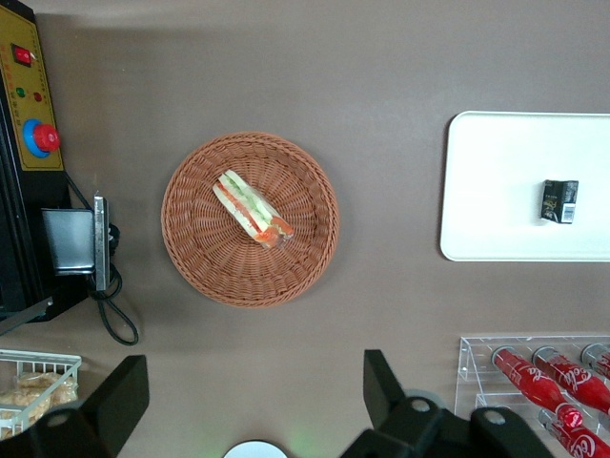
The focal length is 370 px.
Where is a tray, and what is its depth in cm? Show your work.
Position in the image: (504, 180)
Opposite edges: (524, 260), (526, 112)
Span in the image = sqrt((526 - 524)**2 + (260 - 112)**2) = 148 px
True span ~ 26.6 cm
Distance from the camera = focal length * true span / span in the image = 370 * 26.6 / 148 = 66.5 cm
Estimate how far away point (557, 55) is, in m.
0.632
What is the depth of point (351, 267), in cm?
68.4
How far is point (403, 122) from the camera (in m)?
0.646
